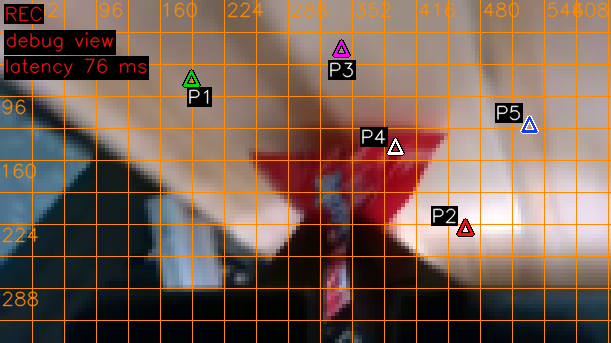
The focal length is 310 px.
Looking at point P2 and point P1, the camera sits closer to point P1.
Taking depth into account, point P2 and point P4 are 5 centimetres apart.
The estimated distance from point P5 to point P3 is 5 centimetres.
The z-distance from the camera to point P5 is 7 centimetres.
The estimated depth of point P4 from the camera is 8 centimetres.
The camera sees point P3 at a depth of 7 centimetres.
